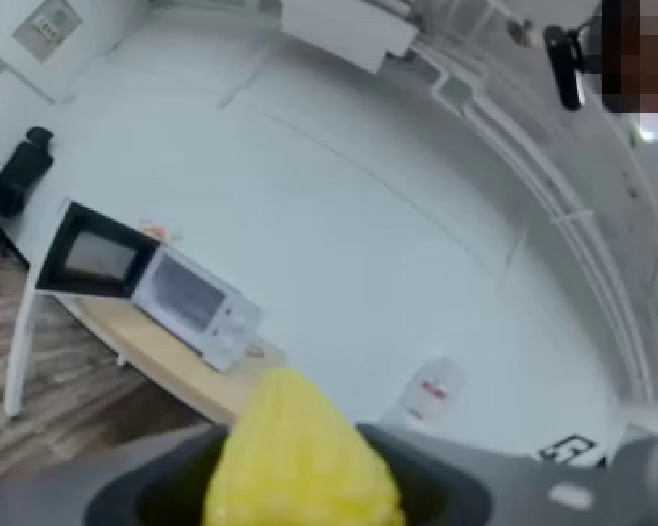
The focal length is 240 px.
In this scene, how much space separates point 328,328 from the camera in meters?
1.542

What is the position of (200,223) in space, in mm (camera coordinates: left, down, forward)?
(853, -291, 1513)

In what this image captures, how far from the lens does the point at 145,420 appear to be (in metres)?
0.954

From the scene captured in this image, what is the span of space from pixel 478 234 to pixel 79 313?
93.94 inches

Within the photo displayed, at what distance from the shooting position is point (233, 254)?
151.2 cm

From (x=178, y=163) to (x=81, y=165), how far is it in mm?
990

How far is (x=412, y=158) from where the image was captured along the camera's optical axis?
187.2cm

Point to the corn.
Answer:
(302, 500)

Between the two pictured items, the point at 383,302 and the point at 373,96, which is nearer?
the point at 383,302

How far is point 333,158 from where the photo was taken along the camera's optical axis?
5.724 ft

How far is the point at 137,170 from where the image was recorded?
4.923 ft

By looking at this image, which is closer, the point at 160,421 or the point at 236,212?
the point at 160,421

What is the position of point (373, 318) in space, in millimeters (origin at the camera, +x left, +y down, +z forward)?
(-303, 367, 1608)

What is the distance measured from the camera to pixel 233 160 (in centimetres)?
162.5

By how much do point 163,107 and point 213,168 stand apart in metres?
0.829

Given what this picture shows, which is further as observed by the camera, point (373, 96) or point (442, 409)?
point (373, 96)

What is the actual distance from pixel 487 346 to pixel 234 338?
1.961 meters

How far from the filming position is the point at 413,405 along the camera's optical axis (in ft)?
4.706

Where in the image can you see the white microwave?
(181,297)
